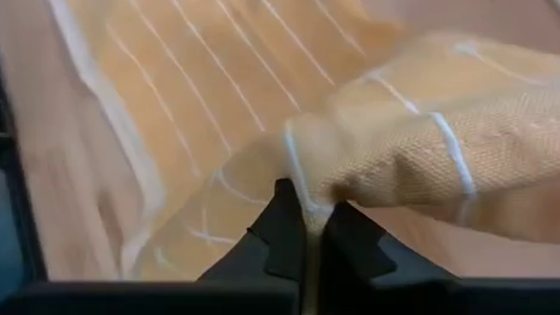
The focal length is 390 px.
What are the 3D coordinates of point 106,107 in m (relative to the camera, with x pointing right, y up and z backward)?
(-0.159, 0.046, -0.354)

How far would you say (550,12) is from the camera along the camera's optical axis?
28.3cm

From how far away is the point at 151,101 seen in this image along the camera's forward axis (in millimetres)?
345

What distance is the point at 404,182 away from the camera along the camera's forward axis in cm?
9.9

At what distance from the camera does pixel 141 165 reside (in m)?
0.335

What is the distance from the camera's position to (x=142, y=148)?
1.109 feet

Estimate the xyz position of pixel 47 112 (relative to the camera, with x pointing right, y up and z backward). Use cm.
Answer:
(-22.2, 4.3, -36.9)

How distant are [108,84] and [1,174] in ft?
0.435

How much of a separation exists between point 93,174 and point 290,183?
0.293 meters

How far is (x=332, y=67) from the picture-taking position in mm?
306

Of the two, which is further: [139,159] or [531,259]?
[139,159]

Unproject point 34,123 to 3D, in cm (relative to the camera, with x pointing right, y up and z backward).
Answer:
(-23.5, 3.3, -36.9)

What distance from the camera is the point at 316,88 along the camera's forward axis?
305mm

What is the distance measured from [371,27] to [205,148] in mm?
166

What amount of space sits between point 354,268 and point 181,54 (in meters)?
0.316

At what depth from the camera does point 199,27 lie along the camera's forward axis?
0.341 metres

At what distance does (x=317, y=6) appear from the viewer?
0.320 metres

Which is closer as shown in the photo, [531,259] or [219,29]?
[531,259]

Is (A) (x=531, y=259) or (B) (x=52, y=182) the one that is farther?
(B) (x=52, y=182)

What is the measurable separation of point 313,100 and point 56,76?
257mm

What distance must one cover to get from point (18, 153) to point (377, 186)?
38.1 centimetres
